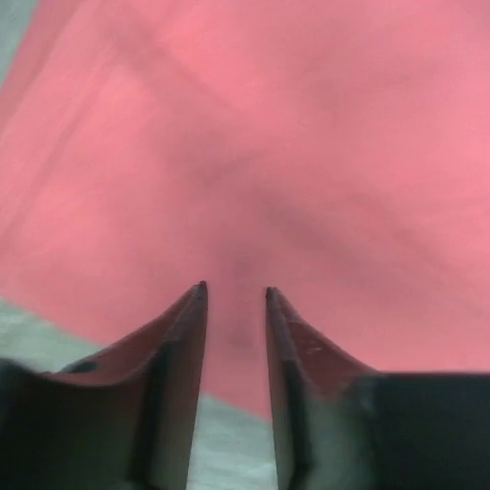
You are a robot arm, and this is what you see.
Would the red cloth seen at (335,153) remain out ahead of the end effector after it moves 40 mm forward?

Yes

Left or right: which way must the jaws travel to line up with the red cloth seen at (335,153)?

Right

